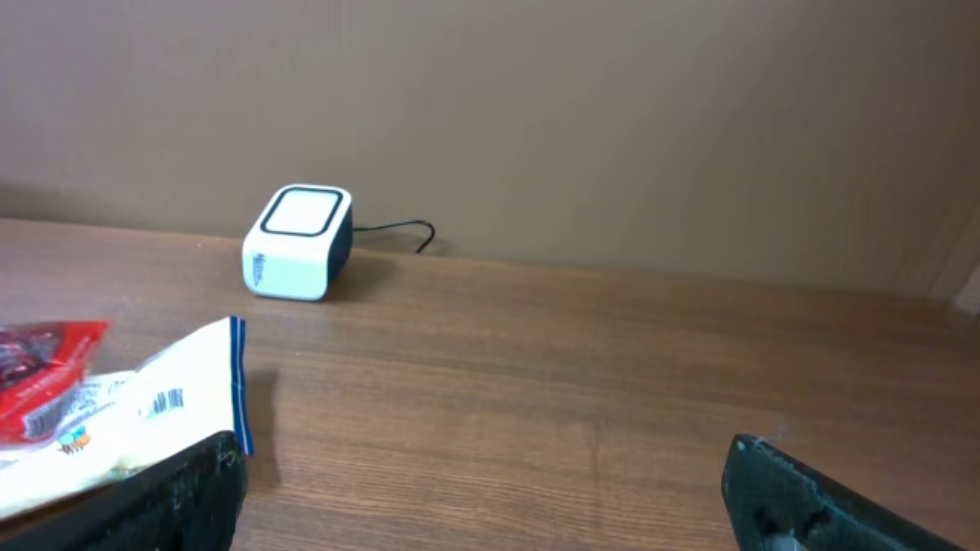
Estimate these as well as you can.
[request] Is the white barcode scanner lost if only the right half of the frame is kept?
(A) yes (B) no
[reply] A
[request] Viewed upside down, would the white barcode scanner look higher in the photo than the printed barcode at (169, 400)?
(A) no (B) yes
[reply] A
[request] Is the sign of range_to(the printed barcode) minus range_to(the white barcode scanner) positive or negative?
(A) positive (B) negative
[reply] B
